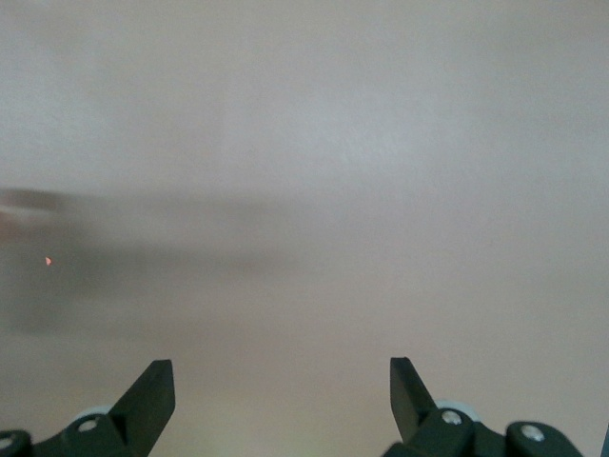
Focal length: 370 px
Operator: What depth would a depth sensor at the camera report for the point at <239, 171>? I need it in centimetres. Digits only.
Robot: 60.2
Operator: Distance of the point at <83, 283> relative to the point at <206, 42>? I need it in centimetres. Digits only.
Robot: 45.0
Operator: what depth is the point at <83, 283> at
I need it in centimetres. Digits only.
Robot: 62.9
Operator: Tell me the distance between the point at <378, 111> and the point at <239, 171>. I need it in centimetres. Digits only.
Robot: 24.4
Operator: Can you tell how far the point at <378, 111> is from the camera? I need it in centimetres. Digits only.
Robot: 58.8
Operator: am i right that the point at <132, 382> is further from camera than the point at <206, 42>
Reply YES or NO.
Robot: YES.
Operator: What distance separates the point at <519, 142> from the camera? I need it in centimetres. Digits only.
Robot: 60.2
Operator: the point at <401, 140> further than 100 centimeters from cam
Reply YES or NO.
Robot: NO.
